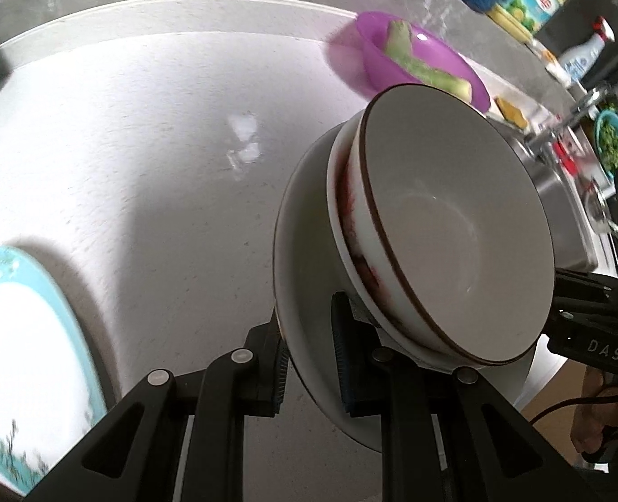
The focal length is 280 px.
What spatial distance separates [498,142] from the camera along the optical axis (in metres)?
0.130

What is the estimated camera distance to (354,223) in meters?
0.091

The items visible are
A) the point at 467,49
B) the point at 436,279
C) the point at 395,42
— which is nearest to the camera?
the point at 436,279

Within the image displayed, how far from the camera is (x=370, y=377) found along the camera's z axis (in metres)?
0.077

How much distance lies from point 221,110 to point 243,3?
253 millimetres

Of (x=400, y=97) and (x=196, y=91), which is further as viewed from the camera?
(x=196, y=91)

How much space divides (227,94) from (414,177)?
21.5cm

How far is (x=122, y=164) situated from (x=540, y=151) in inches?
44.29

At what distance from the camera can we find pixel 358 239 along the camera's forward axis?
0.299ft

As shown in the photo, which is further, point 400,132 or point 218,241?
point 218,241

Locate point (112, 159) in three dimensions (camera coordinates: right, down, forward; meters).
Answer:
(-0.174, -0.078, 0.192)

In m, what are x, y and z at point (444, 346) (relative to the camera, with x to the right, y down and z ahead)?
(0.046, 0.033, 0.083)

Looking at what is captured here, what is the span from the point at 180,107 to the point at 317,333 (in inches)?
9.82

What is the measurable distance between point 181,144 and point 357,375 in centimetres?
23.0

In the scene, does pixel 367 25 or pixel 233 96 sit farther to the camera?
pixel 367 25

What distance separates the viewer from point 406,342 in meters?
0.093

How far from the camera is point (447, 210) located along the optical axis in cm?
16.1

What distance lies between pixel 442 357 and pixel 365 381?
36 mm

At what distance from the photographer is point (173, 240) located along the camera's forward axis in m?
0.192

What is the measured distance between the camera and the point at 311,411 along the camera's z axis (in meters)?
0.178

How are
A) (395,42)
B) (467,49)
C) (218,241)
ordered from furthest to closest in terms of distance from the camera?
(467,49) → (395,42) → (218,241)

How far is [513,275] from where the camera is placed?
0.129 m

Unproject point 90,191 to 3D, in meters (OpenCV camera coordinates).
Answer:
(-0.183, -0.047, 0.178)
